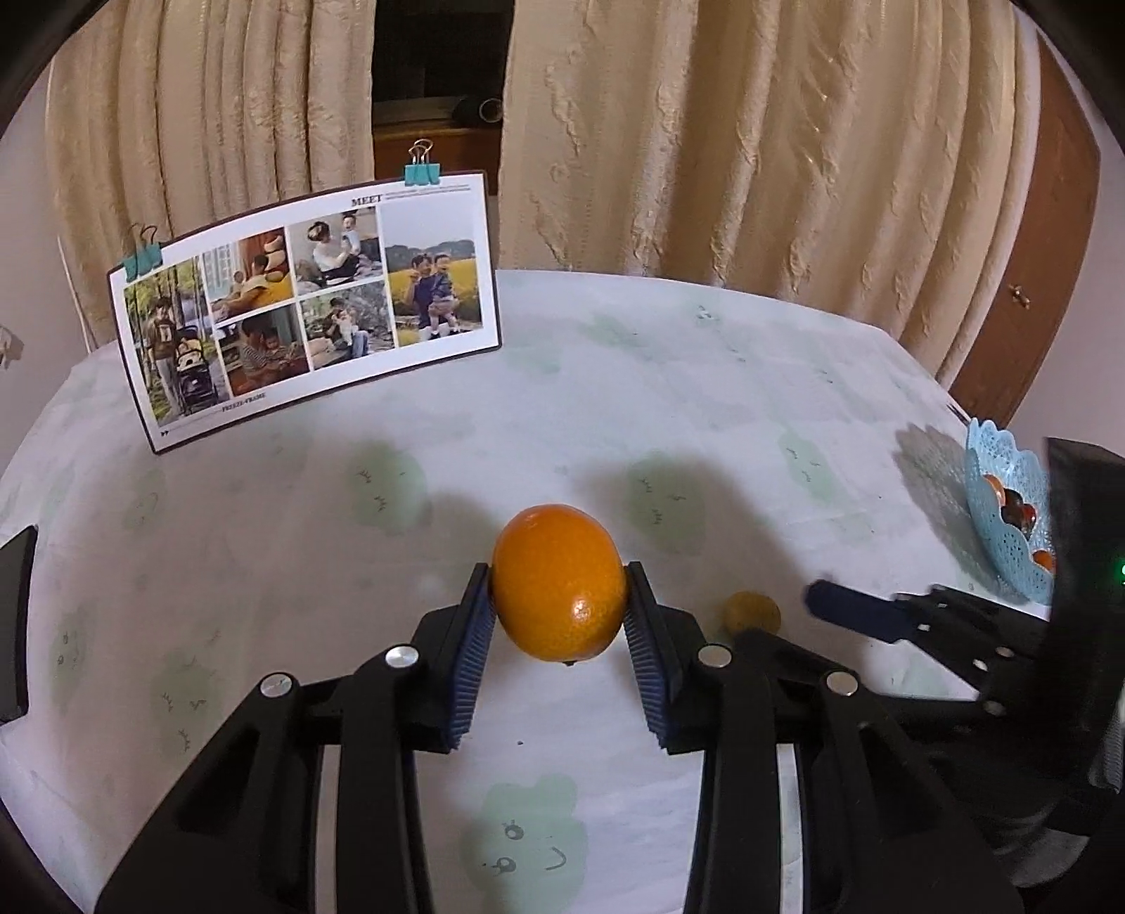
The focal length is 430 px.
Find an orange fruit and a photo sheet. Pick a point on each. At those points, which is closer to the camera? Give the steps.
Orange fruit: at (556, 563), depth ≈ 10.6 cm
Photo sheet: at (287, 303), depth ≈ 23.8 cm
Comparison: 10.6 < 23.8
Closer to the camera: orange fruit
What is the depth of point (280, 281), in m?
0.229
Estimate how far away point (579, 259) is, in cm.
61.4
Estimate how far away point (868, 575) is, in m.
0.208
